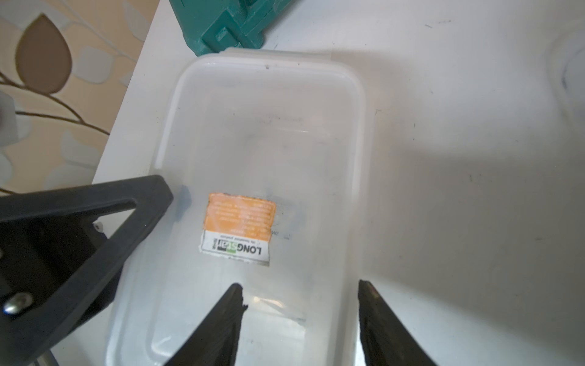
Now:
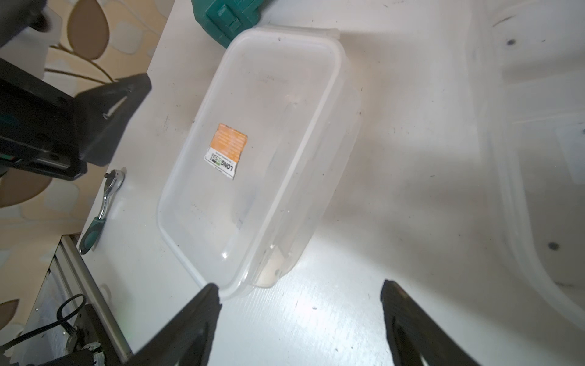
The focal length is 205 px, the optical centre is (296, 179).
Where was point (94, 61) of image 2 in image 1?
[53, 95]
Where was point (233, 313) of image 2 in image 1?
out of view
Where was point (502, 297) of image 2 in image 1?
out of view
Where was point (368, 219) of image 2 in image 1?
[455, 293]
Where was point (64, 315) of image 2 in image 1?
out of view
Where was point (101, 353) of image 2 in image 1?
out of view
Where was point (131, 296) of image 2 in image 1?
out of view
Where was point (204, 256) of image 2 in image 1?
out of view
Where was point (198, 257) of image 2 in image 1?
out of view
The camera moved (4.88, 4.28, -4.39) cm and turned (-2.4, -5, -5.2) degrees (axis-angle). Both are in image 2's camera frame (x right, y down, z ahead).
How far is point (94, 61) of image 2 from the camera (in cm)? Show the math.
In image 1: (53, 95)
Lens distortion: small, but non-square pixels can throw off triangulation
Estimated depth ≈ 43.2 cm
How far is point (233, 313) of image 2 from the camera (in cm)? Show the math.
In image 1: out of view, so can't triangulate
Estimated depth ≈ 21.1 cm
